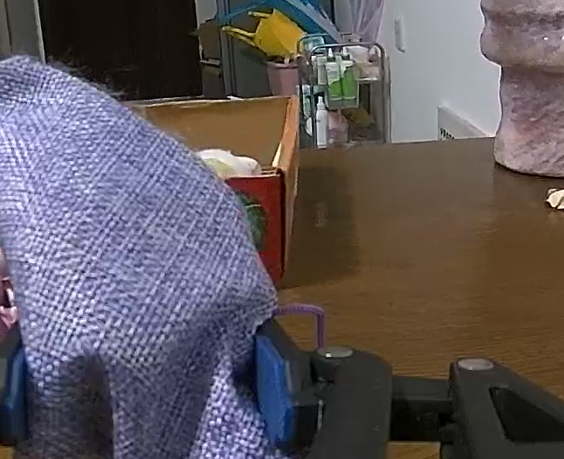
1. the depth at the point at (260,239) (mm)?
372 mm
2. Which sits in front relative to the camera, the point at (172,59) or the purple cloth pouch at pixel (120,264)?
the purple cloth pouch at pixel (120,264)
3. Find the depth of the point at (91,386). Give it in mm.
106 mm
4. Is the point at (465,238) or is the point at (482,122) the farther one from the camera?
the point at (482,122)
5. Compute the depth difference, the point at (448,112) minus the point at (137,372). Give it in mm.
1395 mm
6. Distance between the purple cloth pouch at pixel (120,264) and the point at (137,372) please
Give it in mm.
21 mm
